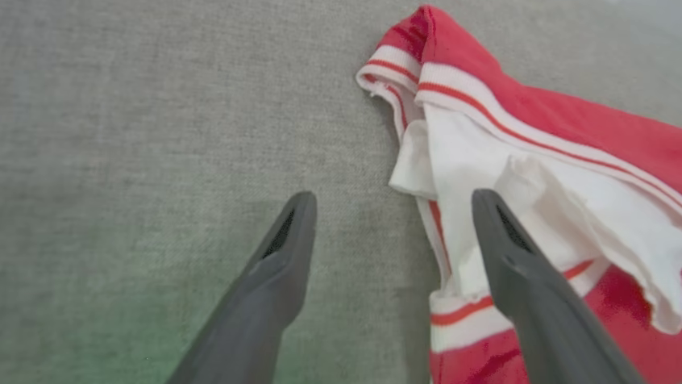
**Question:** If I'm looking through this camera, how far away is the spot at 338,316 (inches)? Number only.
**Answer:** 5.3

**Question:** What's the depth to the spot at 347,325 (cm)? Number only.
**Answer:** 13.4

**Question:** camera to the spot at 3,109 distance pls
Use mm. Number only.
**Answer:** 128

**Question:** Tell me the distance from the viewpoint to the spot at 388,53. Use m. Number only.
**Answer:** 0.171

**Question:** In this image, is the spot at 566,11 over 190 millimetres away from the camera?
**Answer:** yes

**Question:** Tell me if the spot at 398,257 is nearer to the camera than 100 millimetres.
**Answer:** no

